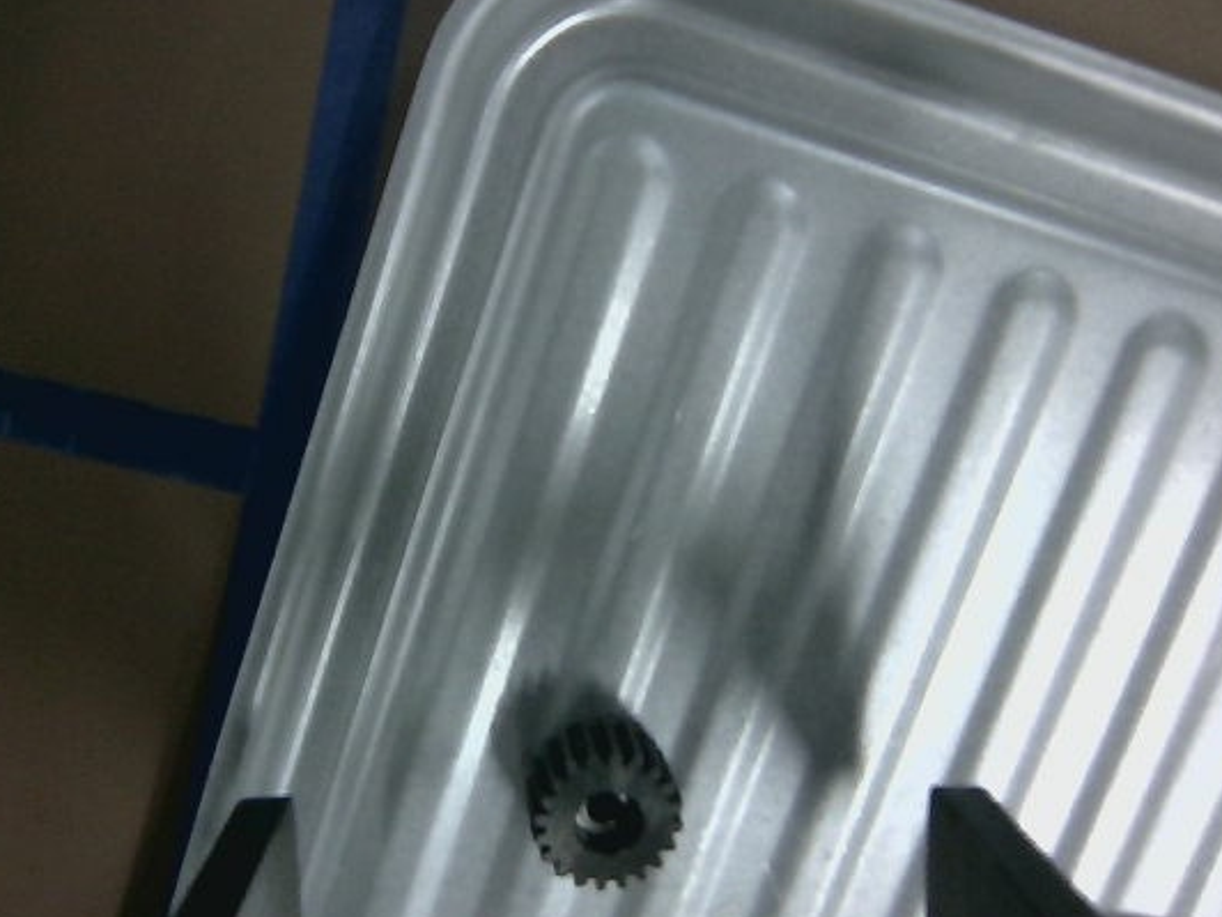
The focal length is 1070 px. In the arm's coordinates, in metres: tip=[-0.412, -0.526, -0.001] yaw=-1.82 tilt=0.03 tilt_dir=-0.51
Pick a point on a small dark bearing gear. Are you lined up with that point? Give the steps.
Small dark bearing gear: pixel (600, 784)
Where the gripper would land: (604, 822)
Offset right in the picture ~ -0.002 m
Offset up in the picture ~ 0.011 m
Picture right, in the arm's axes = (cos(yaw), sin(yaw)) = (cos(-1.82), sin(-1.82)) = (-0.247, -0.969)
Picture up, in the arm's axes = (-sin(yaw), cos(yaw)) = (0.969, -0.247)
Move = offset right * picture right + offset up * picture up = -0.002 * (-0.247, -0.969) + 0.011 * (0.969, -0.247) = (0.011, -0.001) m
New position = tip + move = (-0.412, -0.526) + (0.011, -0.001) = (-0.401, -0.527) m
Length of the move = sqrt(0.011**2 + (-0.001)**2) = 0.011 m
Lined up (within 0.02 m)? 0.011 < 0.02, so yes
